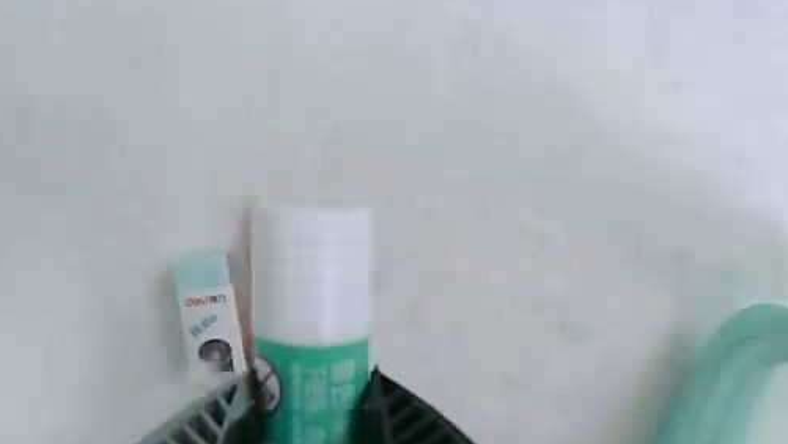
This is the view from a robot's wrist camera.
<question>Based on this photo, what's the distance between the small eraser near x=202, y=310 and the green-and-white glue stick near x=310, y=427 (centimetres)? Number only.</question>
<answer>9.1</answer>
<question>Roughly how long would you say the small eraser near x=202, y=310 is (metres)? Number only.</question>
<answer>0.037</answer>
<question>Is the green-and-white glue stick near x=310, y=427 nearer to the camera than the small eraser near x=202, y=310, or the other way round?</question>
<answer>green-and-white glue stick</answer>
